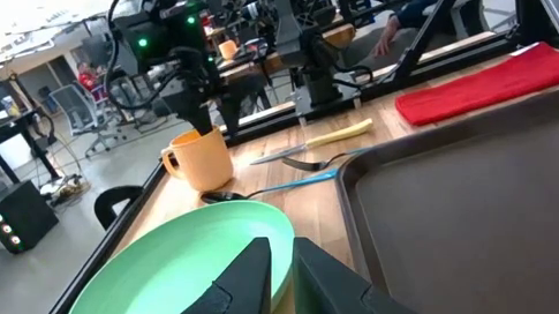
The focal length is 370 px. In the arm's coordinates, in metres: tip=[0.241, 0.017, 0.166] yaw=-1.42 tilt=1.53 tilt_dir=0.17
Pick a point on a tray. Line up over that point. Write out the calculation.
Tray: pixel (481, 199)
Spot straight below the gripper: below the image
Error right in the image ≈ 0.164 m
Error up in the image ≈ 0.237 m
Image right, in the arm's axes = (cos(yaw), sin(yaw)) = (cos(-1.42), sin(-1.42)) = (0.150, -0.989)
Image up, in the arm's axes = (-sin(yaw), cos(yaw)) = (0.989, 0.150)
Move = error right × image right + error up × image up = 0.164 × (0.150, -0.989) + 0.237 × (0.989, 0.150) = (0.259, -0.127) m
Goal = tip + move = (0.241, 0.017) + (0.259, -0.127) = (0.500, -0.110) m
Distance to move = √(0.259² + (-0.127)²) = 0.288 m
Already lined up (within 0.02 m)? 0.288 ≥ 0.02, so no
